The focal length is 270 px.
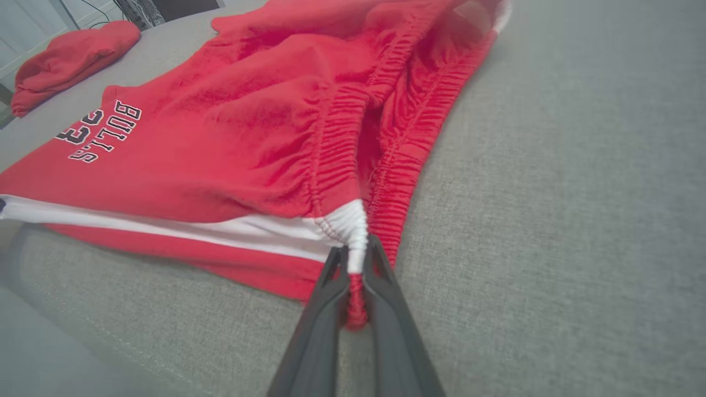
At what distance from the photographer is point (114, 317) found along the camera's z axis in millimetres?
141

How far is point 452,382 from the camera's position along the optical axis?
0.089m

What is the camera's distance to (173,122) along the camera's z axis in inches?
7.83

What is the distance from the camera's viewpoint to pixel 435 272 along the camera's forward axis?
0.356 ft

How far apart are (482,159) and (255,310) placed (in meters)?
0.129

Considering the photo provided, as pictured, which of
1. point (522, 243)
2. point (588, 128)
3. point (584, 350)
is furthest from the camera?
point (588, 128)

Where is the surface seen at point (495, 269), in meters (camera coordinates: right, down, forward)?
(0.055, 0.018, 0.103)

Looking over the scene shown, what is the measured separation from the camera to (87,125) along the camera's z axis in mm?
211

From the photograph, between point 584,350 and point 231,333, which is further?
point 231,333

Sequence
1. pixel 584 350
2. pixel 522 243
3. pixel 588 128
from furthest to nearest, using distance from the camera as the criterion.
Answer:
pixel 588 128 → pixel 522 243 → pixel 584 350

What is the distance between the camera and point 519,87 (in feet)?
0.506

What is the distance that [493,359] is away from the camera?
8.9cm

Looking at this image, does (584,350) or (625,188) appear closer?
(584,350)

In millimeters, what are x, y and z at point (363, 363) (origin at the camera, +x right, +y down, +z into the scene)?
(4, 52, 99)

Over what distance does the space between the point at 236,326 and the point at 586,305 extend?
0.137 m

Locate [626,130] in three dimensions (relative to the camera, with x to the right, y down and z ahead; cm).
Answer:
(13.1, -4.3, 12.4)

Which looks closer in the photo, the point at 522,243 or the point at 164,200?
the point at 522,243

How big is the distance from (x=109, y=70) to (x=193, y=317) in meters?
0.408

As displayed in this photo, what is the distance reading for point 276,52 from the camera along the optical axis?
0.195 m

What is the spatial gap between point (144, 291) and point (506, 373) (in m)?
0.173

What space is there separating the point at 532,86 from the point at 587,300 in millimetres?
124

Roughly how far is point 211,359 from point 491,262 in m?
0.124

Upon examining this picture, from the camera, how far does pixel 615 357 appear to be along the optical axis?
0.266 feet
